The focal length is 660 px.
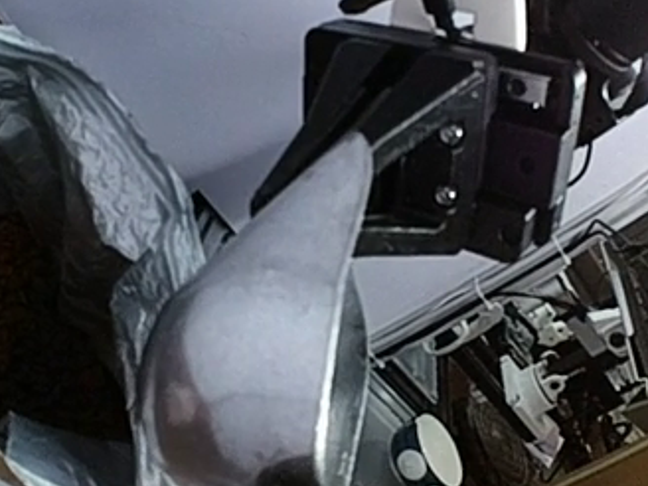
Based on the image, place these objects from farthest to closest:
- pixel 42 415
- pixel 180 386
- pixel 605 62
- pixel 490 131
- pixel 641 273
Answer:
pixel 641 273 → pixel 42 415 → pixel 605 62 → pixel 490 131 → pixel 180 386

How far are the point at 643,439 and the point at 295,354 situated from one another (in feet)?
10.516

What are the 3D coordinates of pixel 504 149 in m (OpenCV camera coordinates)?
(0.060, -0.031, 0.215)

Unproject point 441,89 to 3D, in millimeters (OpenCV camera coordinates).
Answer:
(34, -44, 187)

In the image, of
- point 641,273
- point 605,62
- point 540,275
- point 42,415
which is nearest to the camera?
point 605,62

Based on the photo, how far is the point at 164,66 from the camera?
73.6 cm

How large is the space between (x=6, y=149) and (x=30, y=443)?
0.436 feet

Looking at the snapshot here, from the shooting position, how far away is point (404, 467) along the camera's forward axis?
82.6 cm

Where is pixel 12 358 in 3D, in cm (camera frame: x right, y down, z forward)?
(-14.8, 5.8, 29.2)

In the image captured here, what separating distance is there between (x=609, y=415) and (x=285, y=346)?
4239 millimetres

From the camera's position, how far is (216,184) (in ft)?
2.640

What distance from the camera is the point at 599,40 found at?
0.245m

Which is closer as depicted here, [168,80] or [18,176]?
[18,176]

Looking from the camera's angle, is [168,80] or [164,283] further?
[168,80]

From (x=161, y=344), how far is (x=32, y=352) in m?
0.232

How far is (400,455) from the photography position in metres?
0.835

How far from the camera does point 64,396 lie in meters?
0.305

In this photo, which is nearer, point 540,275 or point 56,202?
point 56,202

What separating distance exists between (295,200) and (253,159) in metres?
0.672

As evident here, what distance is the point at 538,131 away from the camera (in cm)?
20.8

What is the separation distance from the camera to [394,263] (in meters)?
0.836

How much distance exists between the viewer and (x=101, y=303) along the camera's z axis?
0.307 m

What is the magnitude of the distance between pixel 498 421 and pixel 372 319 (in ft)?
2.625
